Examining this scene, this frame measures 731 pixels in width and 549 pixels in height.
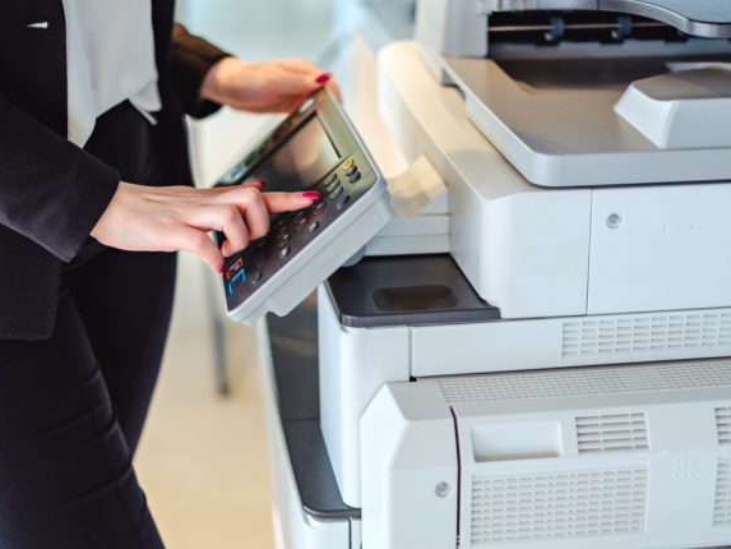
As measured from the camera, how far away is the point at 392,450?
808 mm

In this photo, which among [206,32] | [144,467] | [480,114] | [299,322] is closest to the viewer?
[480,114]

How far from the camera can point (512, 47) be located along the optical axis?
1.19 m

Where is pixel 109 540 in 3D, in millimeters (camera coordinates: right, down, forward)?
(-220, 229, 943)

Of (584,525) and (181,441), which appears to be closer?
(584,525)

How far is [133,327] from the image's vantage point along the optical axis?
1126 millimetres

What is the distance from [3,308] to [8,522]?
18 centimetres

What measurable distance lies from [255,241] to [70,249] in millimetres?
151

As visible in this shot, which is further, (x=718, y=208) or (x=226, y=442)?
(x=226, y=442)

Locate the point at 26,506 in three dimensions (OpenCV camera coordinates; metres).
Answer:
(-0.28, 0.19, 0.90)

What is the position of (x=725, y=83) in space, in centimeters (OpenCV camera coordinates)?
(30, -16, 90)

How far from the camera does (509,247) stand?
83 cm

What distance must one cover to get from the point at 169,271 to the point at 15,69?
0.34m

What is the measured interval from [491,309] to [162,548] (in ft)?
1.29

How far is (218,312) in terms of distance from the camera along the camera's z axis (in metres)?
2.26

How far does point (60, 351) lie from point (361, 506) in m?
0.29

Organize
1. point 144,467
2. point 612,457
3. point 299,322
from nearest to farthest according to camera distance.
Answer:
point 612,457 → point 299,322 → point 144,467

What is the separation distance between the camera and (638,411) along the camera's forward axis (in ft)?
2.72

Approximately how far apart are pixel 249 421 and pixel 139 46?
125cm

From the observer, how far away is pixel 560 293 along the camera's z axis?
33.4 inches

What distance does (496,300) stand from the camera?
0.85 m

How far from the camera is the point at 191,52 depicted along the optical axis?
130 cm

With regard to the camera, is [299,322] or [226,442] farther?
[226,442]
